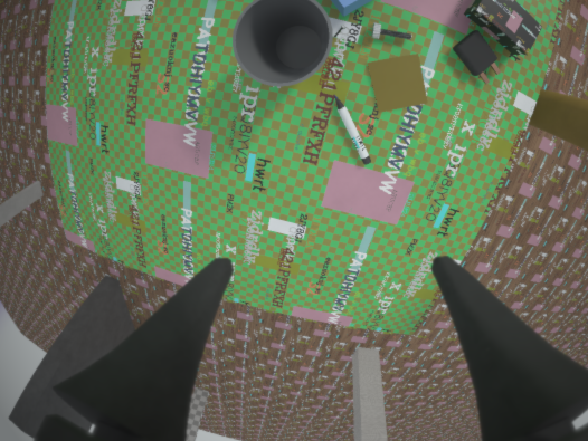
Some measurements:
To be level with the charger located at (x=476, y=55), the gripper must still advance 25.6 cm.
Relative to the end effector, the pen located at (x=352, y=132) falls on the right.
To line up with the bolt located at (x=388, y=32), the gripper must shift right.
To be aimed dead at the cup, I should move in my camera view up.
Your fingertips get to the tile located at (x=397, y=83) if you move the hand 8.1 cm to the right, 5.4 cm up and 27.5 cm forward.
With the gripper as reference, the spot at pixel (x=283, y=277) sits to the left.
